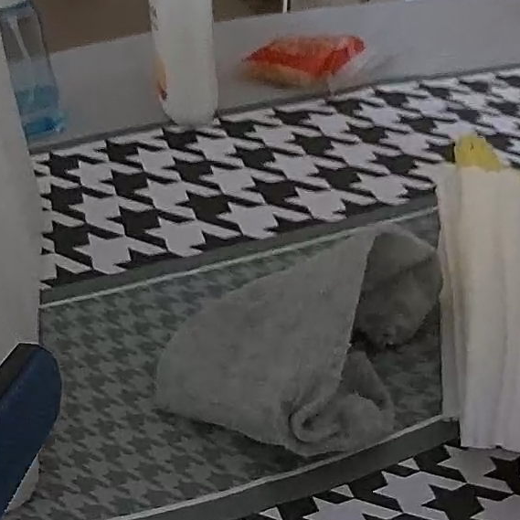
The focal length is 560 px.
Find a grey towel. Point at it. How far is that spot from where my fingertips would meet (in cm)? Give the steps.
Where the fingertips would meet: pixel (290, 329), depth: about 13.1 cm
Grey towel: pixel (269, 366), depth: about 16.1 cm
Ahead = object depth - fingertip depth = 16.1 - 13.1 = 3.0 cm
Right of the fingertips: about -0.6 cm
Down from the fingertips: about 2.0 cm
Straight-line distance = sqrt(ahead^2 + right^2 + down^2) = sqrt(3.0^2 + (-0.6)^2 + 2.0^2) = 3.7 cm
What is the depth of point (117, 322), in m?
0.220
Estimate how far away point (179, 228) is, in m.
0.267
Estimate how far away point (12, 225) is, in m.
0.202
